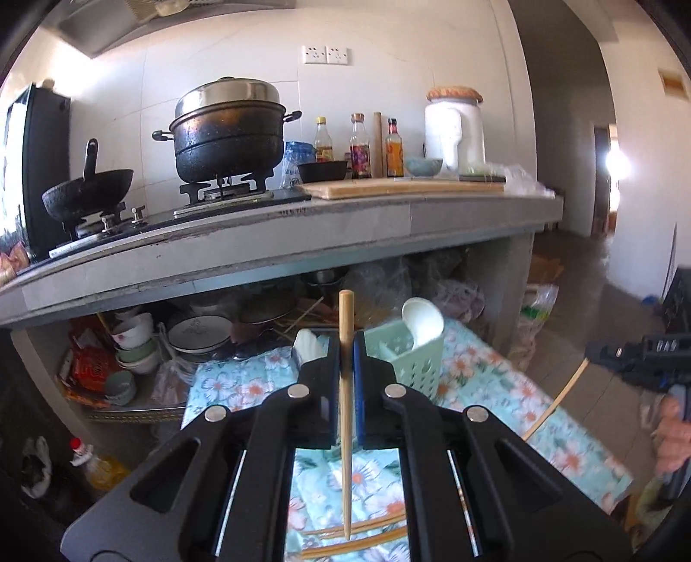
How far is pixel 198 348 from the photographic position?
0.579 meters

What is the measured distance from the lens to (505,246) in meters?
0.663

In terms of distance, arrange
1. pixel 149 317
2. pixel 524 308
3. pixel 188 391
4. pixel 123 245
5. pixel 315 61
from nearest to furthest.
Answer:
pixel 123 245 → pixel 188 391 → pixel 149 317 → pixel 315 61 → pixel 524 308

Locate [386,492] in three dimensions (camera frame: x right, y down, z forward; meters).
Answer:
(0.047, 0.262, 0.238)

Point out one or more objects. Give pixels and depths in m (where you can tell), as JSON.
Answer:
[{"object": "black pot", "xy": [229, 134], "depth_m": 0.446}, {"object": "wok", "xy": [86, 189]}, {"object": "white jar", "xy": [454, 130], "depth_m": 0.745}, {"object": "grey concrete counter", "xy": [302, 242], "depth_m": 0.395}, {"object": "floral cloth", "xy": [475, 389], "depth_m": 0.381}, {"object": "mint green utensil caddy", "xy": [410, 359], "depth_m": 0.299}]

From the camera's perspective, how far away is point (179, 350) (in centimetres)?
57.1

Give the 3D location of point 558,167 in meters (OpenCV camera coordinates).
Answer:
(3.842, -1.951, 3.396)

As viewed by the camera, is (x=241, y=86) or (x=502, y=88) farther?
(x=502, y=88)

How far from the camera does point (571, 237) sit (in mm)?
3338

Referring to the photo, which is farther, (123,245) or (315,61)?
(315,61)

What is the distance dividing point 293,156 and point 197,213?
51.6cm

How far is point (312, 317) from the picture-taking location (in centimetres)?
69.8

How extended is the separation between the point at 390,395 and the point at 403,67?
4.071 feet

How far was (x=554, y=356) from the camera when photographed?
1039 millimetres

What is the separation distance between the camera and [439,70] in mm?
914

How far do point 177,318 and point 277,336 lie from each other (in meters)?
0.398

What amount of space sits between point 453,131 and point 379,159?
1.035 feet

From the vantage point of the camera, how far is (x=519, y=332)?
88.0 centimetres
